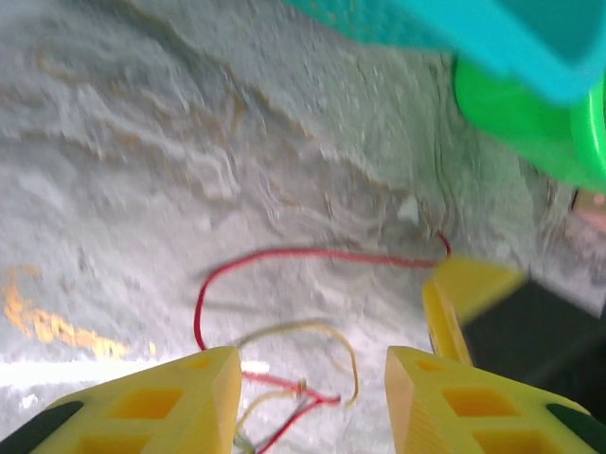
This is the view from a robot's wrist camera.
1. If I want the fingers aimed exactly at the teal basket at (x=528, y=33), how do I shift them without going forward? (Unit: inches) Round it. Return JSON. Positive means left and up.
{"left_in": -2, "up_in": 3}
2. Would the hand remain short of the teal basket at (x=528, y=33) following a 1 inch forward move along its axis? Return JSON.
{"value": true}
